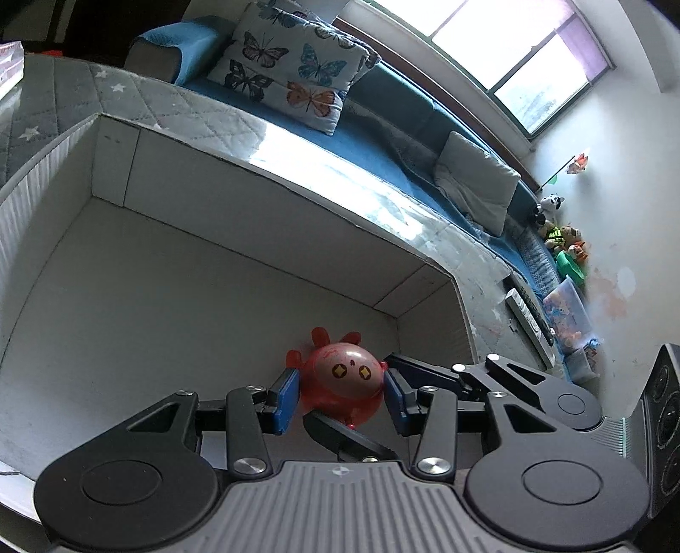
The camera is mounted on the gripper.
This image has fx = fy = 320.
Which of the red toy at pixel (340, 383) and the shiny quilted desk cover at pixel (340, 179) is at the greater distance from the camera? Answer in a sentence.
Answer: The shiny quilted desk cover sits farther back.
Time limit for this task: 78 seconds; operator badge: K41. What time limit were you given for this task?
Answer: The time limit I was given is 78 seconds.
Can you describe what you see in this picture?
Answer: A black and blue gripper holds a small red toy with a face over an open white box on a grey quilted cover, with a blue sofa, cushions and a window behind.
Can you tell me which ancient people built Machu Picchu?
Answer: Machu Picchu was built by the Inca.
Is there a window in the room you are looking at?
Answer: Yes, there is a window in the room.
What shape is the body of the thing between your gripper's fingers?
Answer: Round, like a ball.
